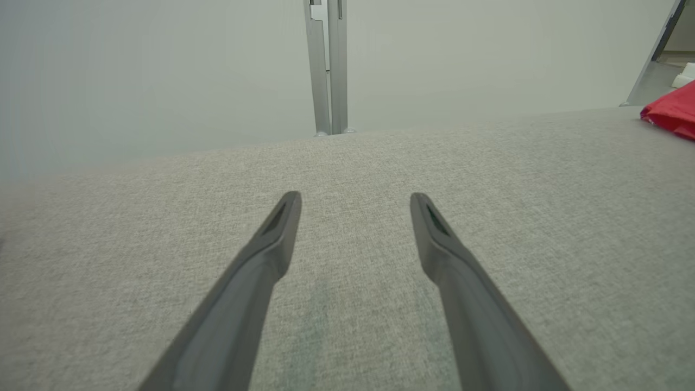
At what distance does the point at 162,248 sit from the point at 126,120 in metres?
0.503

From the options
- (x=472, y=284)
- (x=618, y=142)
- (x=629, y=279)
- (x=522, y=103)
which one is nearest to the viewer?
(x=472, y=284)

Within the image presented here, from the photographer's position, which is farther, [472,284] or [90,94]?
[90,94]

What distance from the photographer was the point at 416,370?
0.331 ft

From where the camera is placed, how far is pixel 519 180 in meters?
0.203

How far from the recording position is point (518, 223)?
0.164m

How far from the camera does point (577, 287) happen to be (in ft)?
0.415

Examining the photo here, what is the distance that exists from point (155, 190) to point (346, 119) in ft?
1.559

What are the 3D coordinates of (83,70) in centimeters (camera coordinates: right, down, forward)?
(-46.3, -20.5, 44.1)

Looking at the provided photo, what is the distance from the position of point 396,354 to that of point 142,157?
643 mm

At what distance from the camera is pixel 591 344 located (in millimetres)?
105

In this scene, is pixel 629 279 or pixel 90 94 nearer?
pixel 629 279

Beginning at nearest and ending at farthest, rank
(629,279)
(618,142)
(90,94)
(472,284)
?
(472,284), (629,279), (618,142), (90,94)

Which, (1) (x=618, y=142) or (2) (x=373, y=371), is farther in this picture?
(1) (x=618, y=142)

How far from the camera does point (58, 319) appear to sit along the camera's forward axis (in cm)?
11.9

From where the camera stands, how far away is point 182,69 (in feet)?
1.592

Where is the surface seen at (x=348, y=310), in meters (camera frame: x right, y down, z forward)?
(0.001, 0.057, 0.121)

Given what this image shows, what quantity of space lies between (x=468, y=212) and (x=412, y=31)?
0.513m

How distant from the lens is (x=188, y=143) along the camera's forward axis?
1.834 feet

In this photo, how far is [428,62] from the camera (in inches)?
23.50

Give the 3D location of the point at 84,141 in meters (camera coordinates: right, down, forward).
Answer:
(-0.519, -0.090, 0.501)

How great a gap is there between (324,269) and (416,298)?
4.8 centimetres

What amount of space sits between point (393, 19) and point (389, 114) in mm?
201
